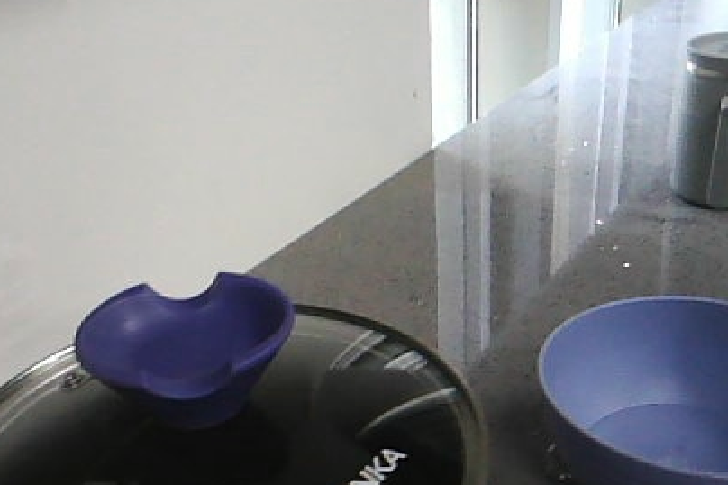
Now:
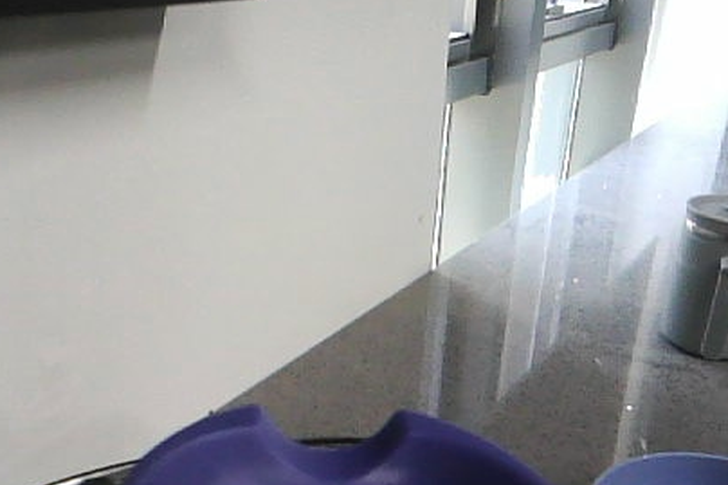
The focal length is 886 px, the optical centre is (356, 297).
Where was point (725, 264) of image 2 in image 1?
[725, 103]
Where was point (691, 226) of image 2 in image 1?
[691, 68]
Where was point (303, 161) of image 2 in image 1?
[264, 39]
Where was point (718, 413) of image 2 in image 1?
[722, 262]
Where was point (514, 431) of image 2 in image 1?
[502, 298]
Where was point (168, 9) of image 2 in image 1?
out of view
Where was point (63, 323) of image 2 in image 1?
[13, 219]
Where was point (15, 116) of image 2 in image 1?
out of view
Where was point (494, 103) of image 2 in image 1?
out of view
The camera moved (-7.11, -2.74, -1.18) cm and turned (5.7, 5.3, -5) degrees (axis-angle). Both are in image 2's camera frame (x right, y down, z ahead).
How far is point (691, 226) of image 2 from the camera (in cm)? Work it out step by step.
Match in image 1: (691, 68)
Lens distortion: small
Corrected for the turn = (691, 68) rotated by (-5.7, -5.3, 5) degrees = (609, 190)
Disparity in x = 609 - 691 = -82 px
Pixels from centre = 609 - 356 = 253 px
Depth = (focal length × move right - pixels from centre × move ahead) / disparity = (886 × (-7.11) - 253 × (-1.18)) / (-82) = (-6299.46 - (-298.54)) / (-82) = -6000.92 / (-82) = 73.2 cm
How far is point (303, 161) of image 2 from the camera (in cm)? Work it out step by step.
Match in image 1: (264, 39)
Lens distortion: small
Corrected for the turn = (264, 39) rotated by (-5.7, -5.3, 5) degrees = (202, 119)
Disparity in x = 202 - 303 = -101 px
Pixels from centre = 202 - 356 = -154 px
Depth = (focal length × move right - pixels from centre × move ahead) / disparity = (886 × (-7.11) - (-154) × (-1.18)) / (-101) = (-6299.46 - 181.72) / (-101) = -6481.18 / (-101) = 64.2 cm
